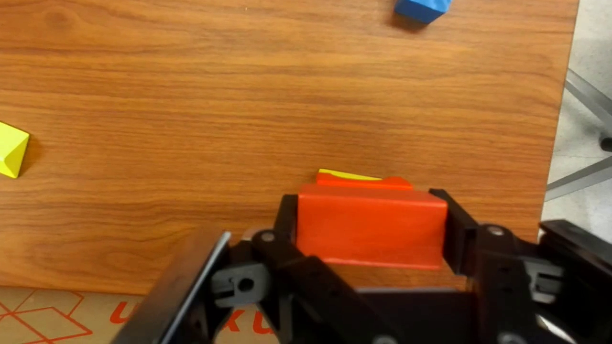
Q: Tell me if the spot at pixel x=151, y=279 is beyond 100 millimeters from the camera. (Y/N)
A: Y
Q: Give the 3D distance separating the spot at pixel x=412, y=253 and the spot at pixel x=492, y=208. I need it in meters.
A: 0.180 meters
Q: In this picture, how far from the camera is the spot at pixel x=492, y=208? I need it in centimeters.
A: 29.0 centimeters
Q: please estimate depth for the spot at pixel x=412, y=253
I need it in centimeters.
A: 14.7 centimeters
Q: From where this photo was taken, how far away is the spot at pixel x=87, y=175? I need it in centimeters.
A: 29.2 centimeters
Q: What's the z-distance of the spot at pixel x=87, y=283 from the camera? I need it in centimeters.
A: 31.0 centimeters
